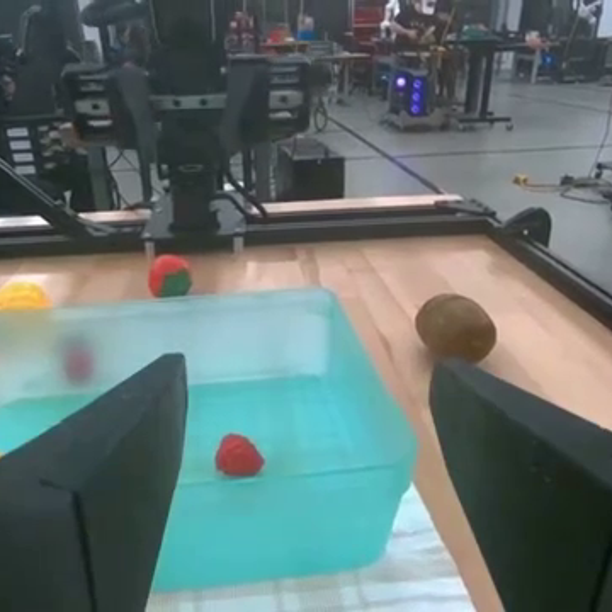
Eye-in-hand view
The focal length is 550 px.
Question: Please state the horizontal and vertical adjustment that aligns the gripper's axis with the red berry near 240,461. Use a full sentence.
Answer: Move the gripper 0.018 meters to the left and 0.135 meters down.

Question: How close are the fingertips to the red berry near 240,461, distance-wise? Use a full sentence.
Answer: The gap from the gripper tips to the red berry near 240,461 is around 0.213 meters.

